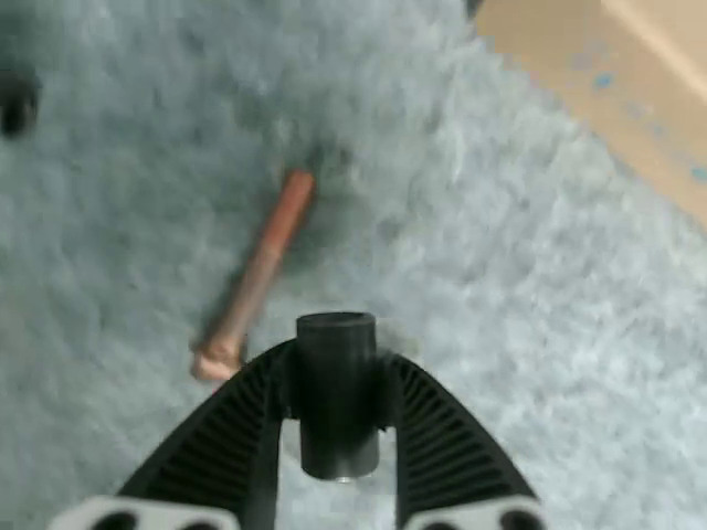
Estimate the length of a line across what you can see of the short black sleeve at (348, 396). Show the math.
Physical span ≈ 2.2 cm
Opposite edges: (294, 396), (393, 396)
Apparent span = 393 - 294 = 99 px
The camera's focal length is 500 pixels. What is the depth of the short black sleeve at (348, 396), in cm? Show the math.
Distance from the camera = focal length × physical span / apparent span = 500 × 2.2 / 99 = 11.1 cm
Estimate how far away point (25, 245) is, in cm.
16.5
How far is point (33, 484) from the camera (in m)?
0.165
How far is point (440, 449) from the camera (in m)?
0.090
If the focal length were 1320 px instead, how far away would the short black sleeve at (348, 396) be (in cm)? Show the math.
Distance from the camera = focal length × physical span / apparent span = 1320 × 2.2 / 99 = 29.3 cm
